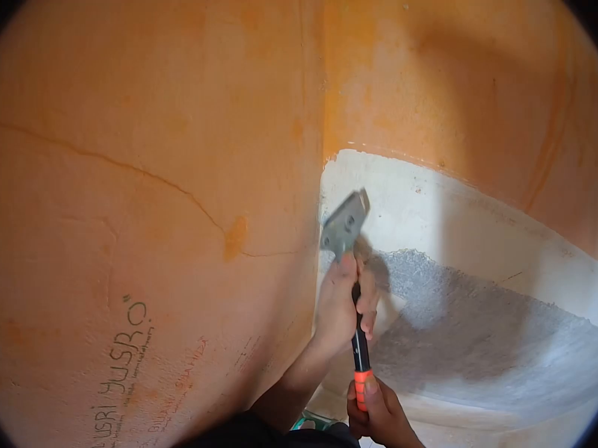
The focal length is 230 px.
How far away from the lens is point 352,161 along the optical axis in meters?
0.241

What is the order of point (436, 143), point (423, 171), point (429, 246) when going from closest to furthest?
point (436, 143)
point (423, 171)
point (429, 246)

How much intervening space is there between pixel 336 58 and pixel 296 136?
8.9 cm

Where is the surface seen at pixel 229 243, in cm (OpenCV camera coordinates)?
(-4.8, 1.3, 15.4)

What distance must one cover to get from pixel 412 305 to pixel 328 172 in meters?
0.271

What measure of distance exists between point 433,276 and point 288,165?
0.834ft

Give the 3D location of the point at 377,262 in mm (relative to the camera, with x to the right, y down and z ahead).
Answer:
(117, 57, 324)

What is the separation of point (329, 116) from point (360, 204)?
100 mm

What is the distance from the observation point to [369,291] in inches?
10.04

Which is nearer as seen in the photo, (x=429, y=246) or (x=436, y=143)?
(x=436, y=143)

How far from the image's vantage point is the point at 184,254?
11.5cm

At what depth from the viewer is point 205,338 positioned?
15.7 centimetres

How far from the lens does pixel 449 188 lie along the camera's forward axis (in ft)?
0.655

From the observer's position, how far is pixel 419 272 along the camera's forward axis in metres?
0.294

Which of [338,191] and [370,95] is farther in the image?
[338,191]

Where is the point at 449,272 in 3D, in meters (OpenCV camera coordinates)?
(0.209, 0.065, 0.264)

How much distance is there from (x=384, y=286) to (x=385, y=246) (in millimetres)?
88

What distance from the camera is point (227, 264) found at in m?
0.158

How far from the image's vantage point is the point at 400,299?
1.157ft

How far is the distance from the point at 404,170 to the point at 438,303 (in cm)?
24.0

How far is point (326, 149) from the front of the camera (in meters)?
0.244

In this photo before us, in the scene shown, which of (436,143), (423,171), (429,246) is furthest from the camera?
(429,246)
